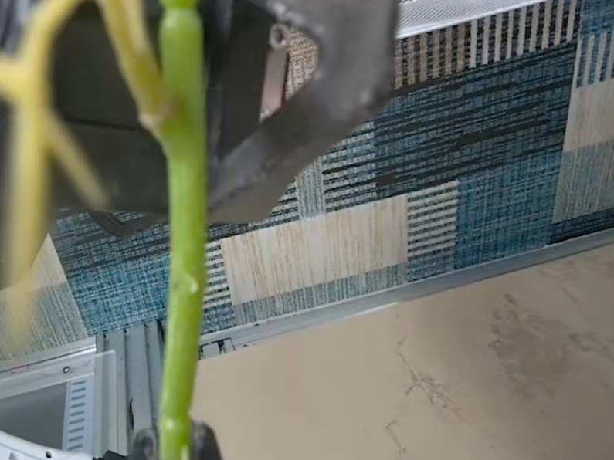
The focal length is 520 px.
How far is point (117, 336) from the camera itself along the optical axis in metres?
0.708

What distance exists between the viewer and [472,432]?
59.5cm

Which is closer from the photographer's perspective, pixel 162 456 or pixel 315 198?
pixel 162 456

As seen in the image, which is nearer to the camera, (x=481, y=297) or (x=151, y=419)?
(x=151, y=419)

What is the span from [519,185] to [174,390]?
77.6 centimetres

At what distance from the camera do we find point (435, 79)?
66.9 cm

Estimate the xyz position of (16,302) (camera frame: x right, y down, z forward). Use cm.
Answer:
(-38.2, 9.4, 63.4)

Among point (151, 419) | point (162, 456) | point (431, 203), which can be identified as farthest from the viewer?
point (431, 203)

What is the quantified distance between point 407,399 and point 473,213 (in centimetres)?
28.5

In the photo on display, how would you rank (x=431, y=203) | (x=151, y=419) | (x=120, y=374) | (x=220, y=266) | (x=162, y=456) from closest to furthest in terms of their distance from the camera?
(x=162, y=456), (x=151, y=419), (x=120, y=374), (x=220, y=266), (x=431, y=203)

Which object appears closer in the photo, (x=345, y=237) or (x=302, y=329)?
(x=302, y=329)

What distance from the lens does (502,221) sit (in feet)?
2.700

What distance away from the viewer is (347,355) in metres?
0.674

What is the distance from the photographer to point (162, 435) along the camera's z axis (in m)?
0.085

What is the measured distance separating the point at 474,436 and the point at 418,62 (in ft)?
1.234

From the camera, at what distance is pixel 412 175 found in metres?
0.734

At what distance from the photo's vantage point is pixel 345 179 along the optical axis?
2.310ft

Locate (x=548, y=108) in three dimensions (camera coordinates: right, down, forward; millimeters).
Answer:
(289, -149, 743)

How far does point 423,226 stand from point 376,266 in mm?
82

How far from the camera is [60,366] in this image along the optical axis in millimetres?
674

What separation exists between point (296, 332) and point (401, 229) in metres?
0.200

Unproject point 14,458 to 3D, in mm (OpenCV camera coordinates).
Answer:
(-213, 157, 359)

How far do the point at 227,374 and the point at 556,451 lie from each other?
1.077ft
